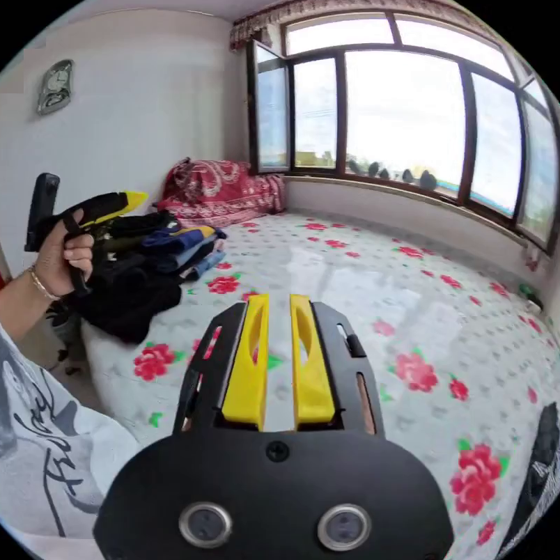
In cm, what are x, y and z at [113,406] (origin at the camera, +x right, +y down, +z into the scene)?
(-39.2, 28.5, 28.9)

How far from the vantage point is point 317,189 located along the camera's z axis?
166.5 cm

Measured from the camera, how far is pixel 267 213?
5.699ft

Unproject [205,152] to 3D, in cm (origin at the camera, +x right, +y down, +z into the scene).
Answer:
(-68.3, -123.5, 158.0)

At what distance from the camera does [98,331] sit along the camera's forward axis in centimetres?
48.5

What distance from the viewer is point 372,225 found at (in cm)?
149.3

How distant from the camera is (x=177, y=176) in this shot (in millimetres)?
1353

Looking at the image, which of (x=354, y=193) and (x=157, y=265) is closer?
(x=157, y=265)

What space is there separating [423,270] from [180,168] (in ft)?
6.08

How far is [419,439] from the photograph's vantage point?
254mm

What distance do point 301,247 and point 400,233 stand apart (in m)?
0.94

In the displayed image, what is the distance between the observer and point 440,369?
0.40m

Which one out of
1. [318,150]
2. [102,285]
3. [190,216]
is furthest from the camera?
[318,150]

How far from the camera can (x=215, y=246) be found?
2.858 feet

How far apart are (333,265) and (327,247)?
215 mm

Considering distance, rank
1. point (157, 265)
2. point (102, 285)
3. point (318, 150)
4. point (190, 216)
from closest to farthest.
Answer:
point (102, 285)
point (157, 265)
point (190, 216)
point (318, 150)

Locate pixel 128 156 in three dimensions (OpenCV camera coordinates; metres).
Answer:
(-1.138, -0.995, 1.066)

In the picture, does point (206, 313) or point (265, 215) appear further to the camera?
point (265, 215)

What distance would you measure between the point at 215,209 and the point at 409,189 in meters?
1.57

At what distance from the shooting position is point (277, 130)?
1651 mm

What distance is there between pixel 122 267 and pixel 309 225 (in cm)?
125.0

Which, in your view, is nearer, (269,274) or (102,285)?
(102,285)

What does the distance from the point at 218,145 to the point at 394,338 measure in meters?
2.11
